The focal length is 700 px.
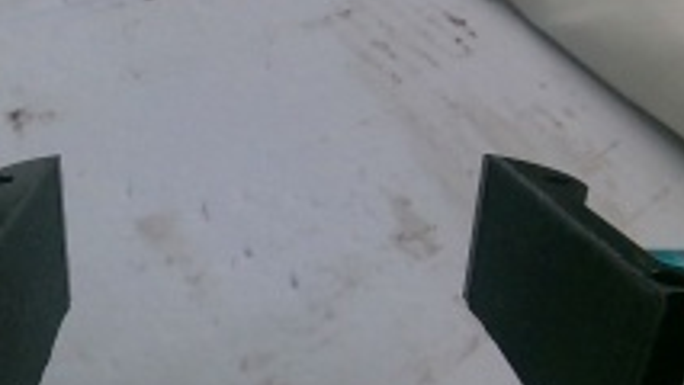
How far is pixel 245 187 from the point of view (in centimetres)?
19.4

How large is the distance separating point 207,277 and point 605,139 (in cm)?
16.8

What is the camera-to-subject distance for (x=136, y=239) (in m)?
0.169

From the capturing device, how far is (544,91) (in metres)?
0.283

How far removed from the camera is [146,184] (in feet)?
0.597

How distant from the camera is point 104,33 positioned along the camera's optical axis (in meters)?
0.214

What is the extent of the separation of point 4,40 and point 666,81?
0.235 metres

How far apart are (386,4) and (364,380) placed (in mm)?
169

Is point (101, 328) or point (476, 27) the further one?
point (476, 27)

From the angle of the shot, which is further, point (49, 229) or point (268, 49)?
point (268, 49)

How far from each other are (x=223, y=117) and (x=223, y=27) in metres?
0.046

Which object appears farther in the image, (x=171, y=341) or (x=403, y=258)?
(x=403, y=258)

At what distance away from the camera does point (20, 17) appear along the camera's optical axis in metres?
0.205

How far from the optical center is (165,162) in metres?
0.190

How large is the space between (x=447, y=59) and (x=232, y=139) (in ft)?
0.347

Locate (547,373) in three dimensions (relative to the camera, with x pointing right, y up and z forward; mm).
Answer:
(26, -23, 96)

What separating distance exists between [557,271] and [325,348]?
87 millimetres

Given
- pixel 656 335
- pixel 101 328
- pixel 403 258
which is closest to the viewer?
pixel 656 335

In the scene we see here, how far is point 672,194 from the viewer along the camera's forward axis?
10.45 inches

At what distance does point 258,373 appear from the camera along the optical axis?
0.523ft

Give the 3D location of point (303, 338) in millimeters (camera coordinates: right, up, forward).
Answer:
(-10, -36, 170)

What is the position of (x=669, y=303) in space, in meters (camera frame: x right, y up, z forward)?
(0.033, -0.011, 0.078)

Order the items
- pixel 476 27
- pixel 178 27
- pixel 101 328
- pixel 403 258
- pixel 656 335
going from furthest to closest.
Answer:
pixel 476 27 → pixel 178 27 → pixel 403 258 → pixel 101 328 → pixel 656 335
